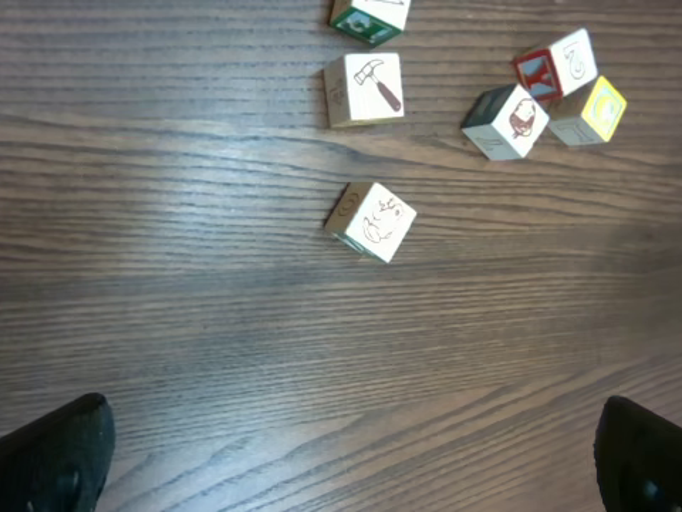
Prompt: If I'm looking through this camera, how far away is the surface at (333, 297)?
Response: The photo places the surface at (333, 297) at a depth of 258 mm.

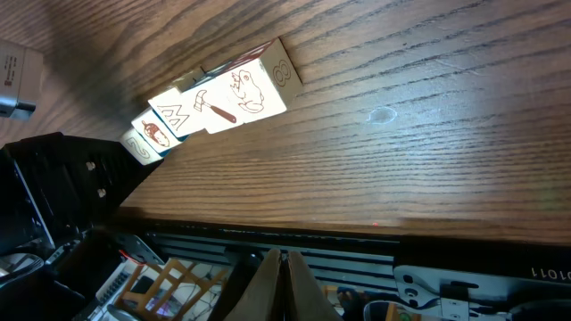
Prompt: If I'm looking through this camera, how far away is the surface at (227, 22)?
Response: The photo places the surface at (227, 22) at a depth of 161 mm.

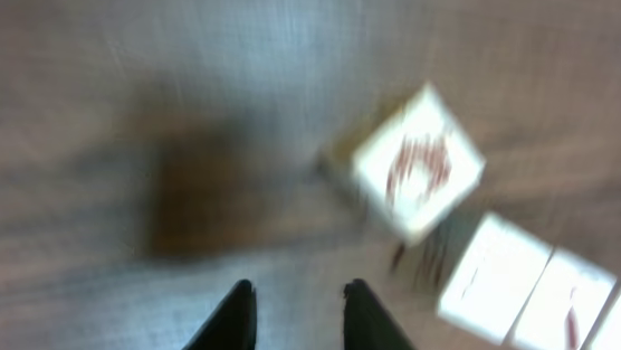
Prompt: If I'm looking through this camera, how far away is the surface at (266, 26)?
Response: The photo places the surface at (266, 26) at a depth of 113 mm.

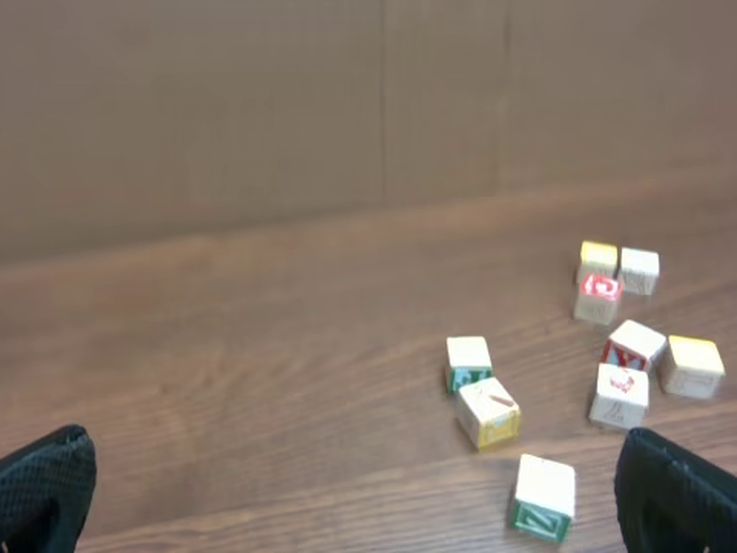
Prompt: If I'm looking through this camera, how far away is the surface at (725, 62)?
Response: The photo places the surface at (725, 62) at a depth of 635 mm.

